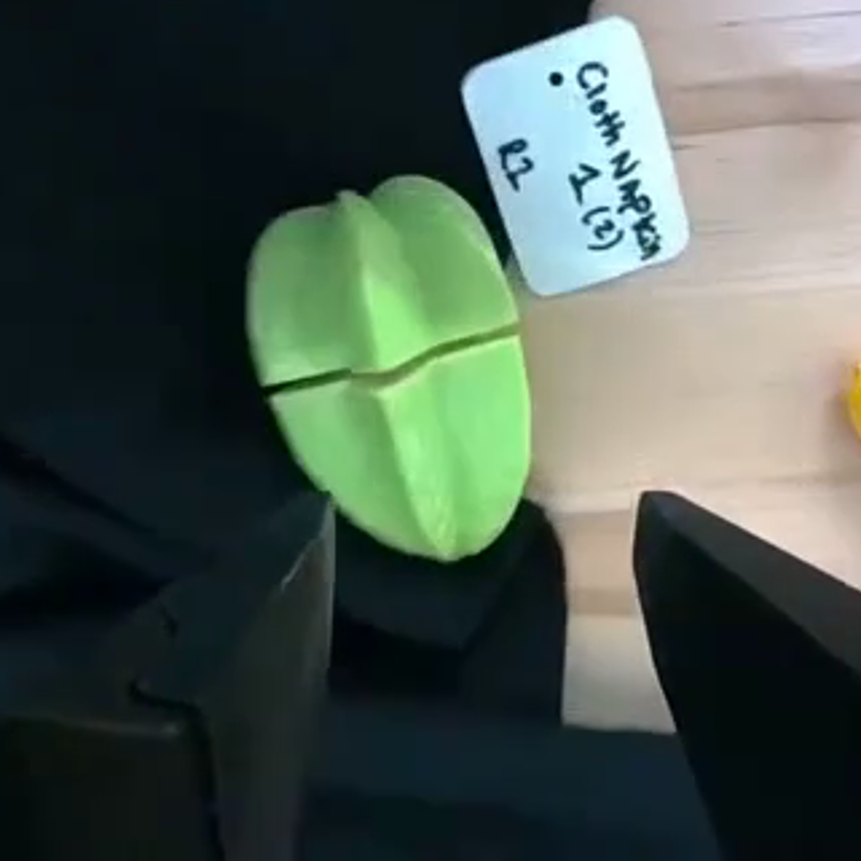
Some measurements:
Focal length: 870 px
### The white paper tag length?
I'd put the white paper tag at 51 millimetres.

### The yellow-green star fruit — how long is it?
It measures roughly 76 millimetres.

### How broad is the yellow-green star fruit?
50 millimetres, roughly.

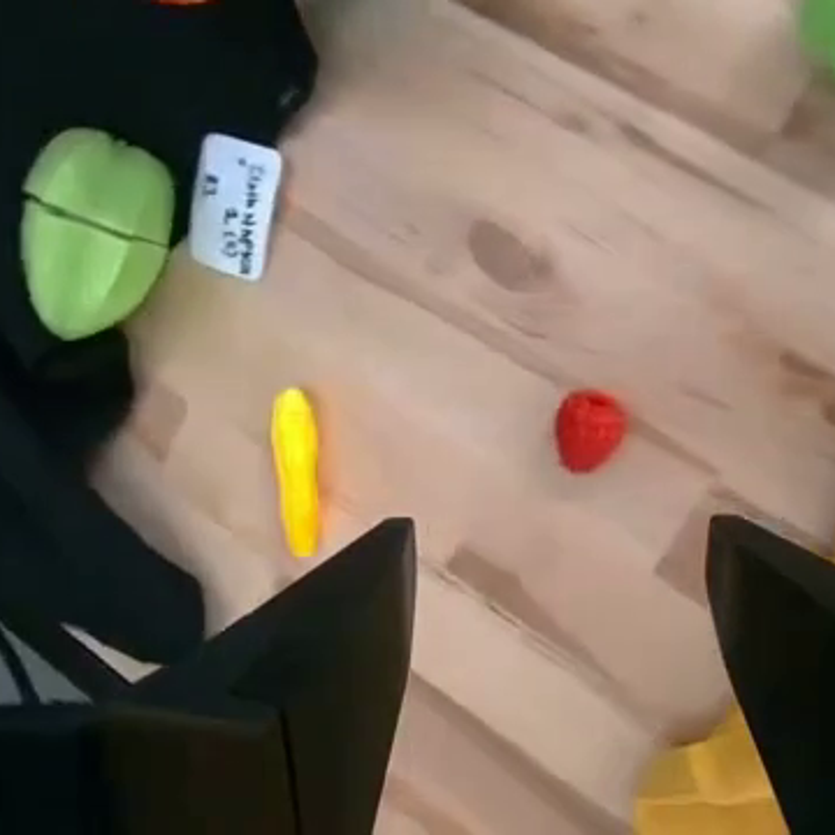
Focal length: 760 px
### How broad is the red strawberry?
24 millimetres, roughly.

